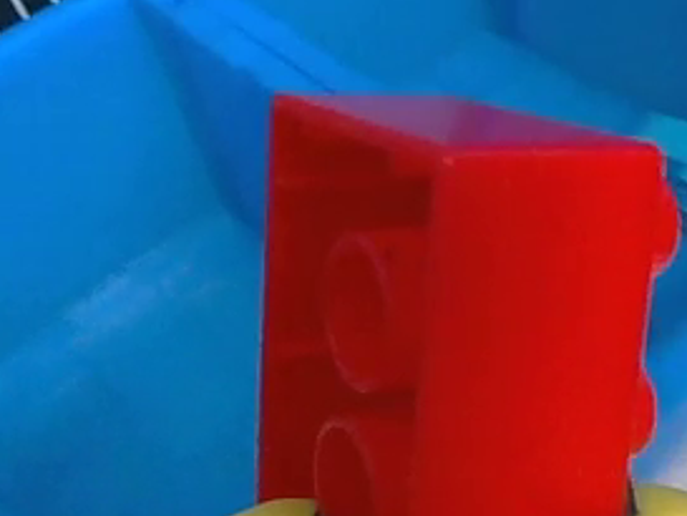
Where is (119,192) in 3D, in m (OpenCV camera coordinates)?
(-0.086, -0.026, 0.392)

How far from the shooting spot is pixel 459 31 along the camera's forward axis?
1.472 ft

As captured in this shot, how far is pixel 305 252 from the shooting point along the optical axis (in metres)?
0.093

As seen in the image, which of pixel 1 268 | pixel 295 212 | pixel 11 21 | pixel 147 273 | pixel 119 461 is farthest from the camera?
pixel 11 21

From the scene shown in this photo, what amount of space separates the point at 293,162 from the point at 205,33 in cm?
24.3

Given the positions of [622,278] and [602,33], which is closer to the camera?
[622,278]

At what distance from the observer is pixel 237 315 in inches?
15.00

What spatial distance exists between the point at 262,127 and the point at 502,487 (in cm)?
25.7

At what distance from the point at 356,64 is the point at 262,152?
108 millimetres

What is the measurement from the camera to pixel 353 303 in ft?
0.248

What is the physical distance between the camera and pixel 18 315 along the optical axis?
1.284ft

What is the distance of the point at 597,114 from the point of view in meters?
0.407

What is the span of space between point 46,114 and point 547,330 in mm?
319

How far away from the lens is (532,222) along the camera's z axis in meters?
0.067

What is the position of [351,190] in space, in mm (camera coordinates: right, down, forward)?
(1, -6, 83)

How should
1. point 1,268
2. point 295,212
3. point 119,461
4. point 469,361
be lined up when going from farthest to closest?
point 1,268, point 119,461, point 295,212, point 469,361

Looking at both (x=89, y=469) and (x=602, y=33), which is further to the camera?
(x=602, y=33)

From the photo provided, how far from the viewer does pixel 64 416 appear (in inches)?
14.55

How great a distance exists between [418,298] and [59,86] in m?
0.314

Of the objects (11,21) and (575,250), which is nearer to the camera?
(575,250)

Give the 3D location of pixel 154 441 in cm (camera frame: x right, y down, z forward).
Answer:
(-6.4, 6.3, 35.2)

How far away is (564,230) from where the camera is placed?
68 millimetres
